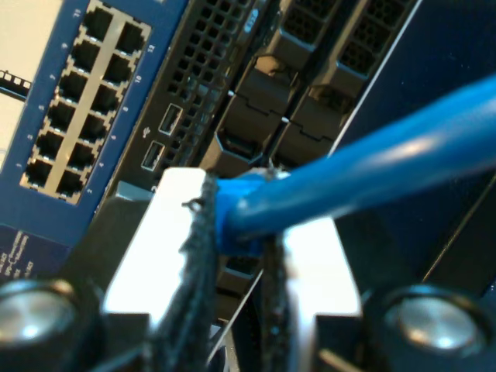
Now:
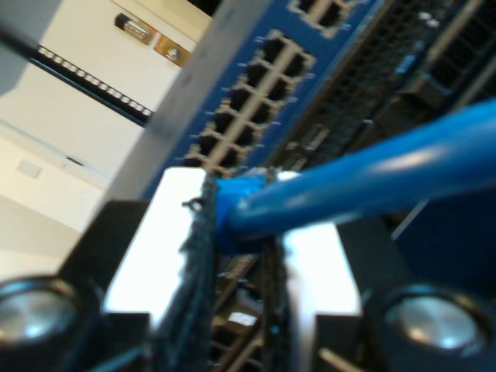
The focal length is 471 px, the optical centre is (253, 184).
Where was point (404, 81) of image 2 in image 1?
[259, 41]
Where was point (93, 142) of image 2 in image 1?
hidden
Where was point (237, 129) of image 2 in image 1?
[81, 123]
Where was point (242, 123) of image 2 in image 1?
[85, 114]
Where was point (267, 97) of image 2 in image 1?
[106, 79]
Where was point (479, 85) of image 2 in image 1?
[344, 34]
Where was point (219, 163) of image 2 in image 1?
[70, 163]
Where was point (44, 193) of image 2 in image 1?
hidden
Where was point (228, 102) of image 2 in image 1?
[62, 91]
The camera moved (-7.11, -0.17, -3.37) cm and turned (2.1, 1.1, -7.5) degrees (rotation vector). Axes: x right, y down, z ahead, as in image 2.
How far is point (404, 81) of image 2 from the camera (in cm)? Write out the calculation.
In image 1: (259, 41)
Lens distortion: small
Corrected for the turn = (259, 41) rotated by (-2.1, -1.1, 7.5) degrees = (267, 61)
Parallax in x = 267 − 404 = -137 px
Pixels from centre = 267 − 253 = 14 px
Depth = (focal length × move right − pixels from centre × move ahead) / parallax = (471 × (-7.11) − 14 × (-3.37)) / (-137) = (-3348.81 − (-47.18)) / (-137) = -3301.63 / (-137) = 24.1 cm
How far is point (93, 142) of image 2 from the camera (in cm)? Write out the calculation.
In image 1: hidden, so can't triangulate
Estimated depth ≈ 306.3 cm
